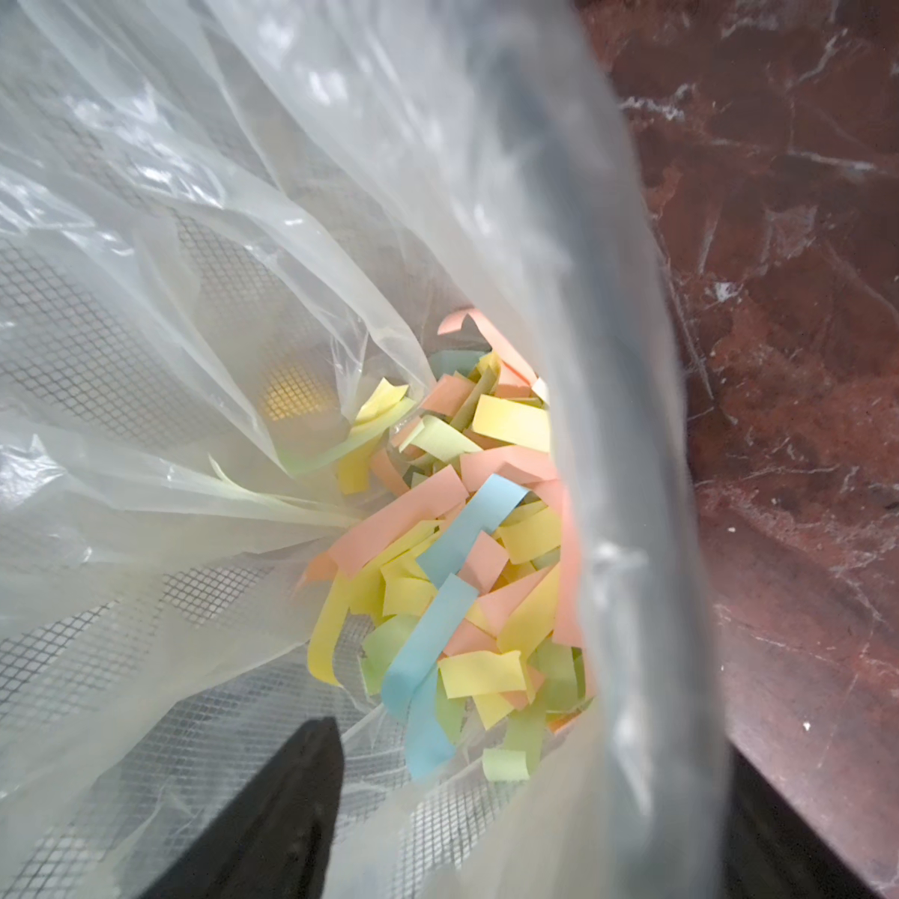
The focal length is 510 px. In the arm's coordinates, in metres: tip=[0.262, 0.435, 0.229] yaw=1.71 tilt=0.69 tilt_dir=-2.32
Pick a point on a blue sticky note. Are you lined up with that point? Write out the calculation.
Blue sticky note: pixel (498, 497)
Going straight down, the gripper lands at: (683, 568)
Error right in the image ≈ -0.074 m
Error up in the image ≈ 0.039 m
Image right, in the arm's axes = (cos(yaw), sin(yaw)) = (cos(1.71), sin(1.71)) = (-0.139, 0.990)
Image up, in the arm's axes = (-sin(yaw), cos(yaw)) = (-0.990, -0.139)
Move = error right · image right + error up · image up = -0.074 · (-0.139, 0.990) + 0.039 · (-0.990, -0.139) = (-0.028, -0.079) m
Target = tip + move = (0.262, 0.435) + (-0.028, -0.079) = (0.234, 0.356) m
Distance to move = √((-0.028)² + (-0.079)²) = 0.084 m
Lined up (within 0.02 m)? 0.084 ≥ 0.02, so no
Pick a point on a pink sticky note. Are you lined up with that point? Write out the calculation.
Pink sticky note: pixel (438, 494)
Going straight down, the gripper lands at: (683, 568)
Error right in the image ≈ -0.107 m
Error up in the image ≈ 0.039 m
Image right, in the arm's axes = (cos(yaw), sin(yaw)) = (cos(1.71), sin(1.71)) = (-0.139, 0.990)
Image up, in the arm's axes = (-sin(yaw), cos(yaw)) = (-0.990, -0.139)
Move = error right · image right + error up · image up = -0.107 · (-0.139, 0.990) + 0.039 · (-0.990, -0.139) = (-0.024, -0.111) m
Target = tip + move = (0.262, 0.435) + (-0.024, -0.111) = (0.238, 0.324) m
Distance to move = √((-0.024)² + (-0.111)²) = 0.114 m
Lined up (within 0.02 m)? 0.114 ≥ 0.02, so no
